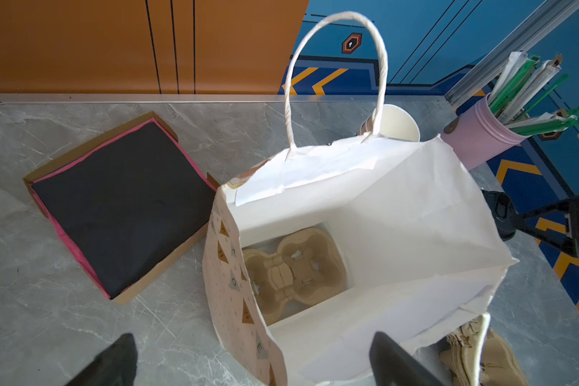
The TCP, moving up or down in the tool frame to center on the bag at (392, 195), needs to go 2 centimeters down.
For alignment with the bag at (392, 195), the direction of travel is right.
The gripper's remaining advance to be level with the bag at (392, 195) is 19 centimeters.
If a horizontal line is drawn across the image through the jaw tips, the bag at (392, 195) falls above it.
